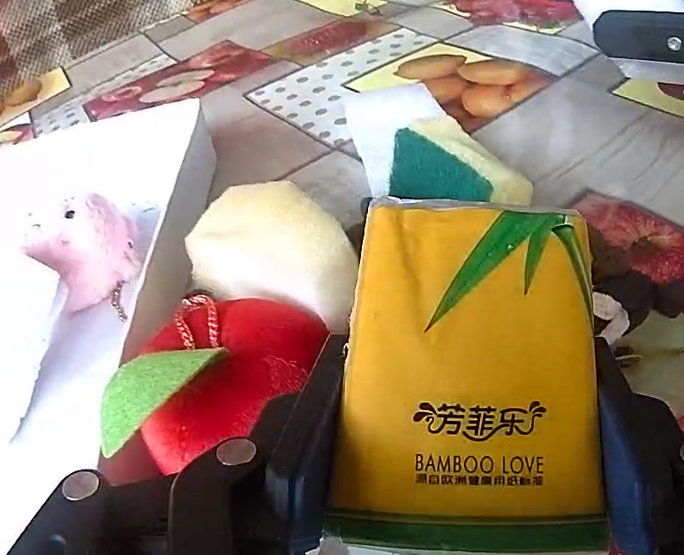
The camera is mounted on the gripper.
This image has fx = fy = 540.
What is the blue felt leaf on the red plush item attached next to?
The felt leaf is green, not blue, and it is next to a looped red cord.

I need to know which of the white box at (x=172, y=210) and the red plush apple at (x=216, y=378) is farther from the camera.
The white box, it's more distant.

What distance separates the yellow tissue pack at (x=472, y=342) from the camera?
Looks like 0.098 metres.

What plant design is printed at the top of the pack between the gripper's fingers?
Green bamboo leaves

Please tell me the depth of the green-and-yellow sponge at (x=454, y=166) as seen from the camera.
The camera is 0.198 metres from the green-and-yellow sponge at (x=454, y=166).

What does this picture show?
A black gripper is around a yellow pack on a table with a patterned cover, with a red plush item, a pink plush toy in a white box, and sponge-like objects nearby.

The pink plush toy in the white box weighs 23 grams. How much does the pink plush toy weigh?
The pink plush toy weighs 23 grams.

